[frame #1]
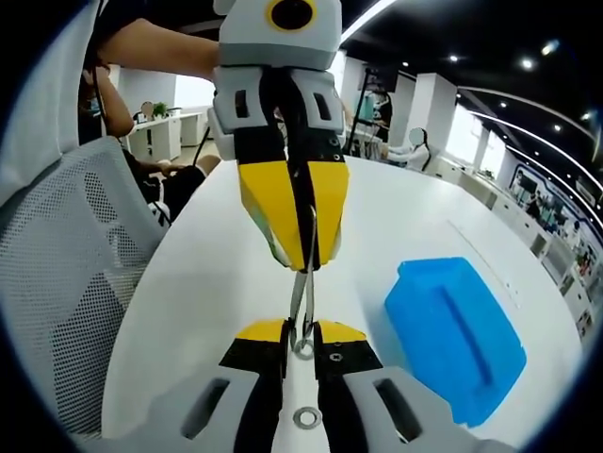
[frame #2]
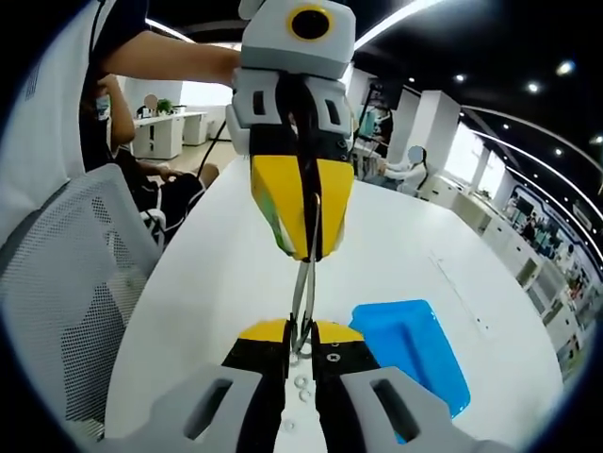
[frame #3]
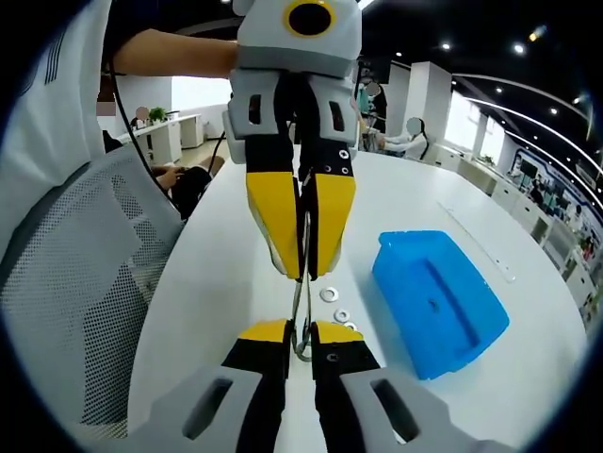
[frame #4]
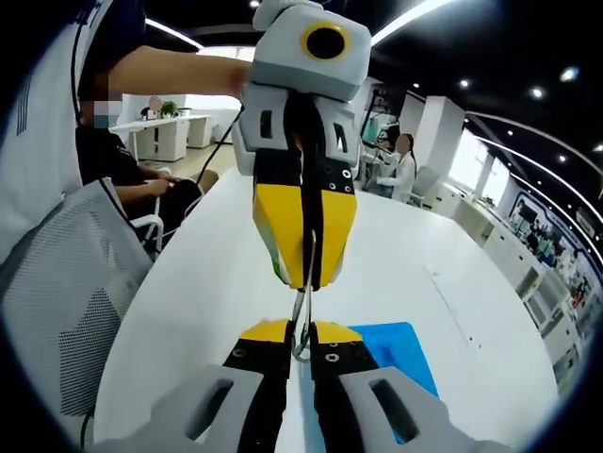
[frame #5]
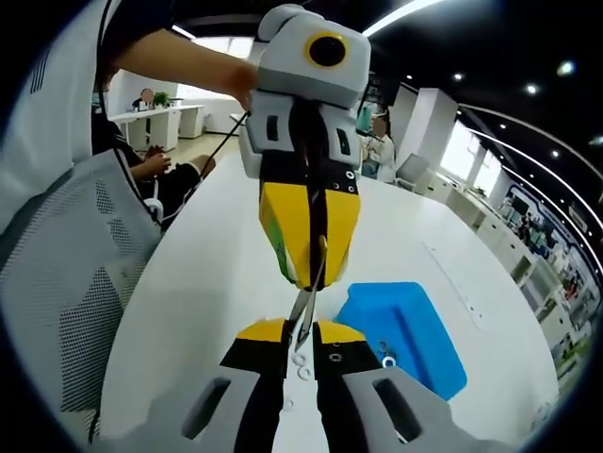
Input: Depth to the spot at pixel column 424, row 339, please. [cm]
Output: Approximately 19.9 cm.
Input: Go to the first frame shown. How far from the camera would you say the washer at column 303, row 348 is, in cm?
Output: 14.0 cm or so.
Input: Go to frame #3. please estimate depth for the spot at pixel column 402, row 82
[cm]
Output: About 321.9 cm.
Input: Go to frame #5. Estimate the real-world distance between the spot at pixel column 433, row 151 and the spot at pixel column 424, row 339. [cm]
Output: Around 453.8 cm, point to point.
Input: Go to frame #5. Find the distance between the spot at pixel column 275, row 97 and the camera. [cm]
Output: Maybe 11.7 cm.
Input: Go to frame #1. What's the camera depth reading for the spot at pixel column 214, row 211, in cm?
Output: 28.2 cm or so.
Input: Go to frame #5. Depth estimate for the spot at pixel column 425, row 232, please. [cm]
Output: The depth is 52.6 cm.
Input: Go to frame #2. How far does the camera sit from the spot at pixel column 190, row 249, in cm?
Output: 27.4 cm, roughly.
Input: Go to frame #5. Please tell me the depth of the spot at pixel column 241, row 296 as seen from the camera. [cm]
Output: I'd estimate 22.1 cm.
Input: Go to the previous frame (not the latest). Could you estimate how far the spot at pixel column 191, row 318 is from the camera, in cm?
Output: The depth is 20.6 cm.
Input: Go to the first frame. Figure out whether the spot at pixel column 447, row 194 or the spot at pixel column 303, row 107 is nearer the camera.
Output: Closer: the spot at pixel column 303, row 107
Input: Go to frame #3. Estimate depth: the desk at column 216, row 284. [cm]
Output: That's 19.7 cm.
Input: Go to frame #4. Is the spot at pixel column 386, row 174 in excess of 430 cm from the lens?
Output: no
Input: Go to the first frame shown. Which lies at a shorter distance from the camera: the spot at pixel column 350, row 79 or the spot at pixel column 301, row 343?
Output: The spot at pixel column 301, row 343 sits closer.
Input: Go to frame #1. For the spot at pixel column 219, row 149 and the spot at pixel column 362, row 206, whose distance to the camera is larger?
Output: That would be the spot at pixel column 362, row 206.
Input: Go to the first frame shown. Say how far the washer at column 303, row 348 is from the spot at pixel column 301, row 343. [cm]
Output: ~0.5 cm
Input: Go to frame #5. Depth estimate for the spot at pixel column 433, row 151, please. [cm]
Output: Close to 338.7 cm.
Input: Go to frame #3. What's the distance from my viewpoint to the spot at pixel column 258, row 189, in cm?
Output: Approximately 8.1 cm.
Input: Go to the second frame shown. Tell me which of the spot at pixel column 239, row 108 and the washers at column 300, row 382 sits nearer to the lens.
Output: The spot at pixel column 239, row 108 is closer to the camera.
